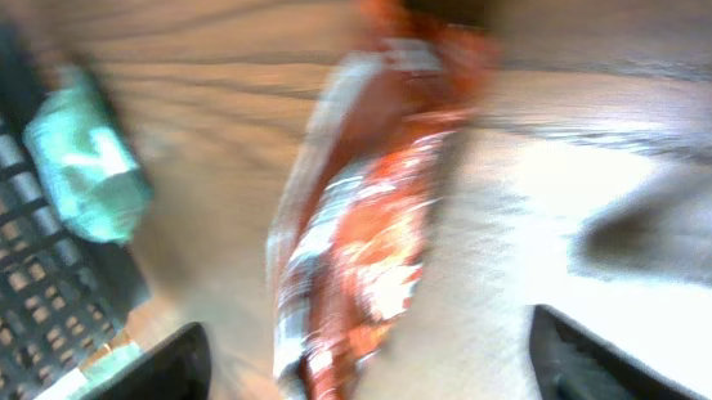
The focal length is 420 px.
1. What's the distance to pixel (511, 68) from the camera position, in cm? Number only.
9.0
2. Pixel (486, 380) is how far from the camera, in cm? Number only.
14.5
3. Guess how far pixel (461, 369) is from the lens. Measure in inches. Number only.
6.0
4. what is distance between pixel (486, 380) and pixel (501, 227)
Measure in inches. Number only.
2.6
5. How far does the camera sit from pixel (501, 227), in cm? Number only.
11.1
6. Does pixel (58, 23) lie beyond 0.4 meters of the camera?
No.
